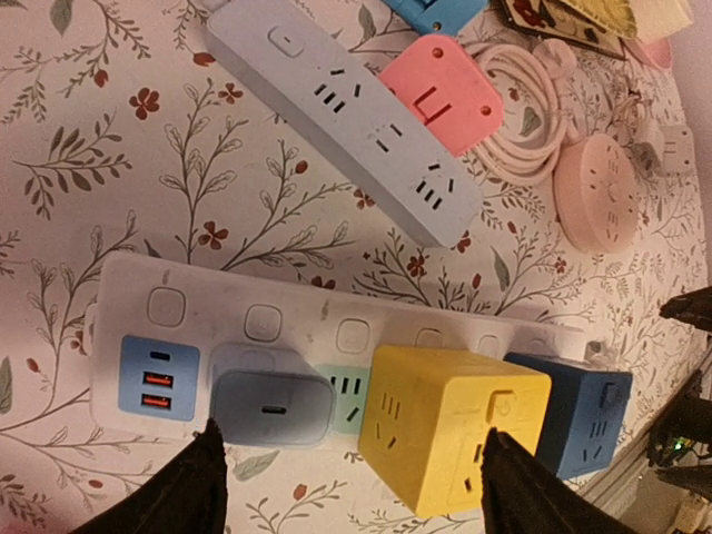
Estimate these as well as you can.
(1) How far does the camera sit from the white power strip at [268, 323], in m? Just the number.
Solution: 0.157
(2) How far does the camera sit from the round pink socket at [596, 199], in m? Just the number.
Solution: 0.247
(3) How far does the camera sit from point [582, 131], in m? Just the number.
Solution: 0.288
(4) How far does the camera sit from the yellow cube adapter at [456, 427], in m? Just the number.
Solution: 0.122
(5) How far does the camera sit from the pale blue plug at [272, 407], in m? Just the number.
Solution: 0.116
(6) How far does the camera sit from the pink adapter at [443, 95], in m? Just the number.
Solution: 0.186
